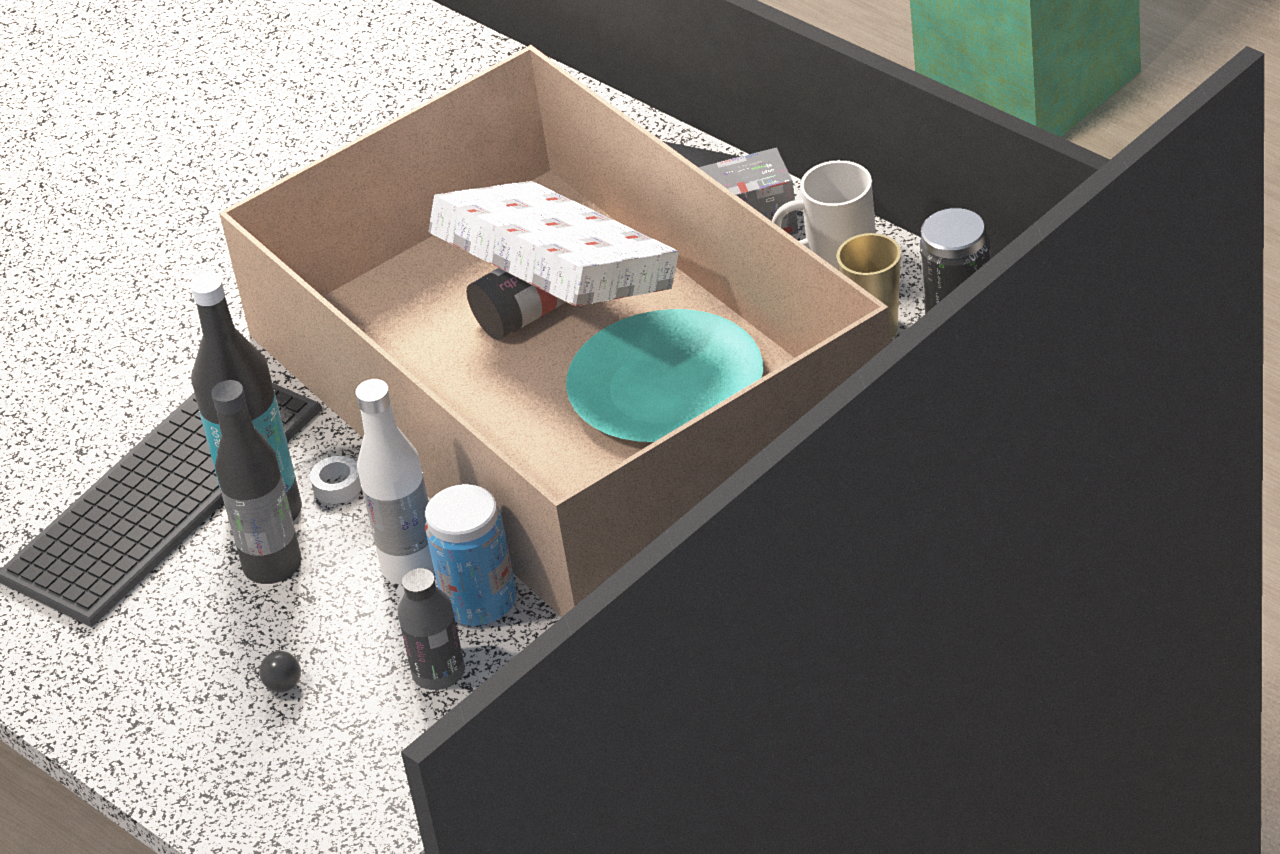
Query: what's the real distance the mug at <833, 207> to the spot at <363, 249>
(a) 0.5 m (b) 1.9 m (c) 1.0 m
Result: (a)
Query: the depth at the box at <553, 242>?
(a) 3.6 m (b) 2.4 m
Result: (a)
Query: How much distance separates the camera from the bottle at <429, 632>?
(a) 3.3 m (b) 2.0 m
Result: (a)
Query: Compute the depth of the plate at <660, 371> in camera coordinates.
(a) 2.4 m (b) 3.7 m (c) 1.6 m (d) 5.5 m
Result: (b)
Query: Say which is nearer to the lens: the mug at <833, 207> or the spot at <861, 36>.
(a) the spot at <861, 36> (b) the mug at <833, 207>
Result: (b)
